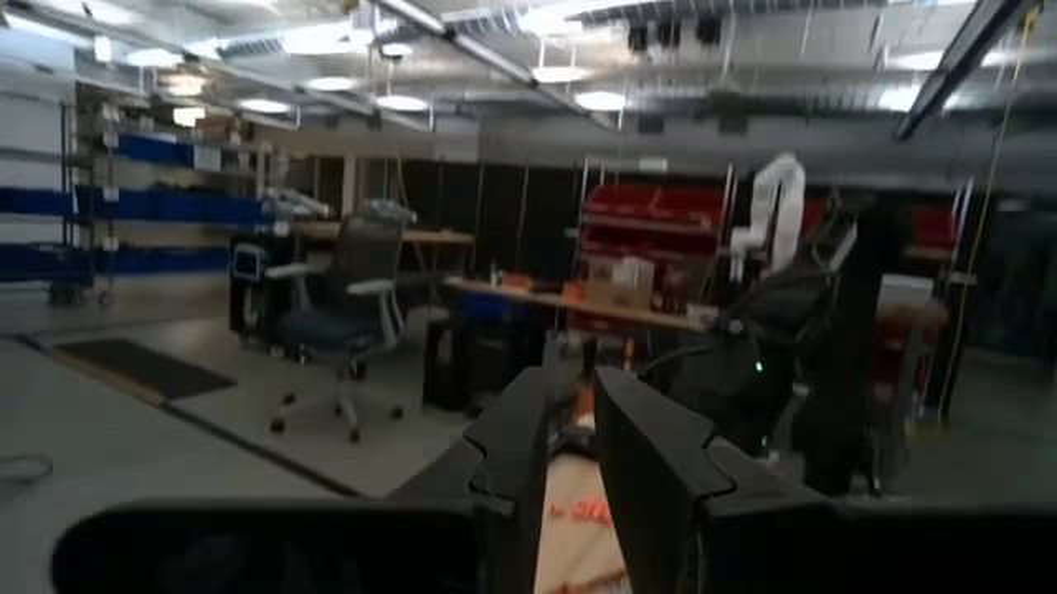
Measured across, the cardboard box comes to 35.5cm.
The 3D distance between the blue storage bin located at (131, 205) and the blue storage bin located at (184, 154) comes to 71.1cm.
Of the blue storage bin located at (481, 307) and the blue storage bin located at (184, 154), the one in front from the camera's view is the blue storage bin located at (481, 307).
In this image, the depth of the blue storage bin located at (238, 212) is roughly 522.1cm.
